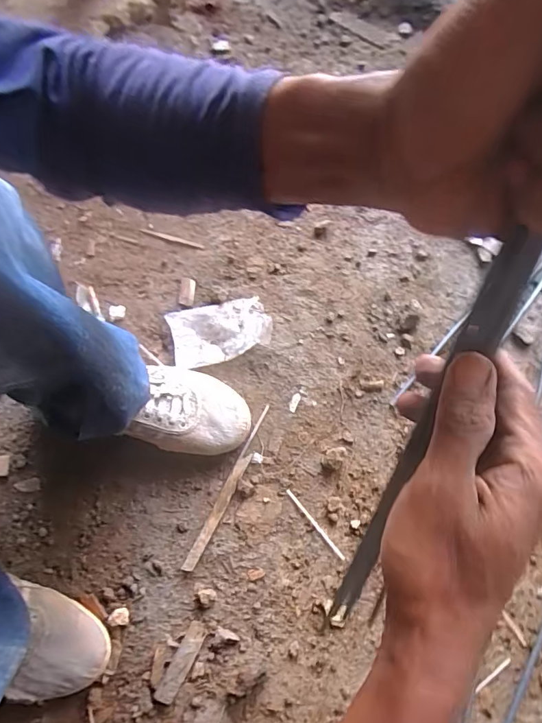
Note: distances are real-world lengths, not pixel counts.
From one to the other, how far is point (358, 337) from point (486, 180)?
17.73 inches

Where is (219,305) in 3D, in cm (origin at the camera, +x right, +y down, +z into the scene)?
(-6.6, -7.1, 65.0)

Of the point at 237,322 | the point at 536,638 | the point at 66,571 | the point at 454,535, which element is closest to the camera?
the point at 454,535

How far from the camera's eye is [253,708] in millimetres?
456

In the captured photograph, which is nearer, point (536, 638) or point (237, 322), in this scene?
point (536, 638)

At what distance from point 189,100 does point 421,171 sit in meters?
0.141

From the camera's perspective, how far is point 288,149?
24.5 centimetres

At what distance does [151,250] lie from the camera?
0.707m

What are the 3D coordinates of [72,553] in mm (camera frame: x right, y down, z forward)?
(-232, 230, 534)

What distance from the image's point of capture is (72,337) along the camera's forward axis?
29.2 centimetres

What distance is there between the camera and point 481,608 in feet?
0.562

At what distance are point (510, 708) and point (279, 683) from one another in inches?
9.99

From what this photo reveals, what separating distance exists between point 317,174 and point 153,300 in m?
0.470

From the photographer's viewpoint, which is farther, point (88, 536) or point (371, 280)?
point (371, 280)

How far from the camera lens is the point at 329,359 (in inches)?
24.50

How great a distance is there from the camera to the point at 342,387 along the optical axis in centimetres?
60.4

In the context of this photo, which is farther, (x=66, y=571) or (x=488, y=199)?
(x=66, y=571)

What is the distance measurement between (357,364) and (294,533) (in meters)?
0.240

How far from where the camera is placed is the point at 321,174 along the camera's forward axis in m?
0.240

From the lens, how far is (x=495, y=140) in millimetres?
176

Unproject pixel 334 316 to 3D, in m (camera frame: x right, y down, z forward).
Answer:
(0.092, -0.058, 0.644)

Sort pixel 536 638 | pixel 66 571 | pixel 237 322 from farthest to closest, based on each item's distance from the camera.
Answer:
pixel 237 322 → pixel 66 571 → pixel 536 638

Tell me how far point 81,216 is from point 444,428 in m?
0.672
